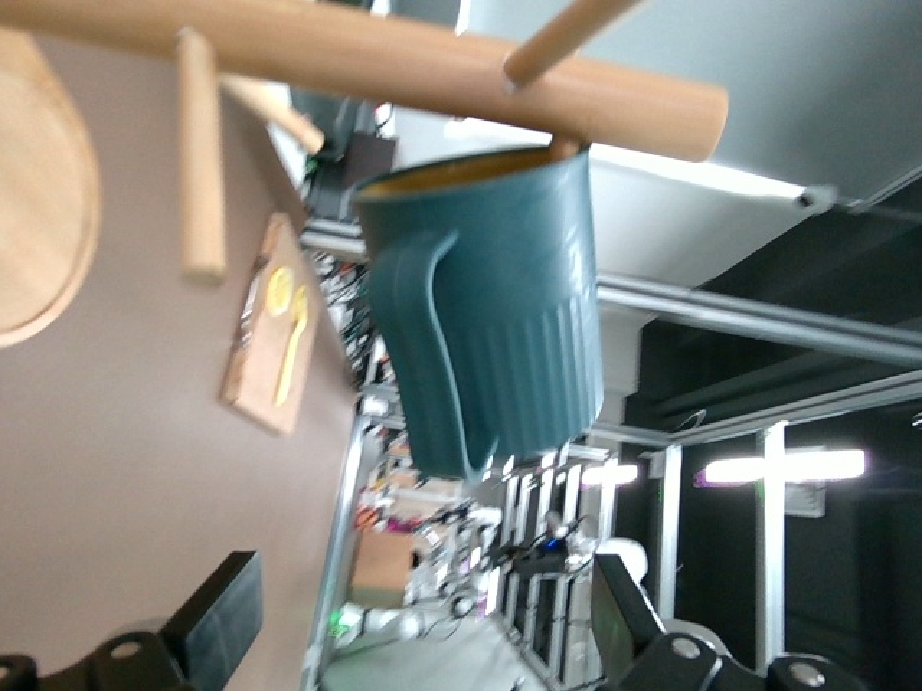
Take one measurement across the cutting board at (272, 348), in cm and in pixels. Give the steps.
Real size ≈ 24.8 cm
Opposite edges: (255, 420), (299, 244)
Apparent size = √((299 - 255)² + (420 - 244)²) = 181 px
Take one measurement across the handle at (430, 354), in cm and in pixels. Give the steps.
Real size ≈ 7.7 cm
Opposite edges: (406, 233), (454, 475)
Apparent size = √((454 - 406)² + (475 - 233)²) = 247 px
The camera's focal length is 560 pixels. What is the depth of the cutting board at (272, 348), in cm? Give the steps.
Distance = focal length × real size / apparent size = 560 × 24.8 / 181 = 76.7 cm
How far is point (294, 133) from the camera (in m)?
0.238
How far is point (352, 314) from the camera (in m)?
1.496
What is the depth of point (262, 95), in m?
0.212
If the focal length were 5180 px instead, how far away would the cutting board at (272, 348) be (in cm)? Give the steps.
Distance = focal length × real size / apparent size = 5180 × 24.8 / 181 = 709.7 cm
